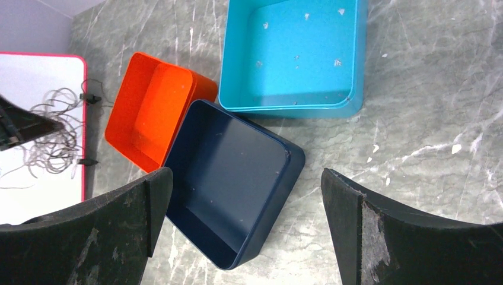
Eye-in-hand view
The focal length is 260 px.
Suppose the left side of the image were blacked out. Would the orange tray located at column 161, row 87 be hidden? yes
Starting from the middle of the photo, should the arm slide left or right to touch the orange tray located at column 161, row 87? left
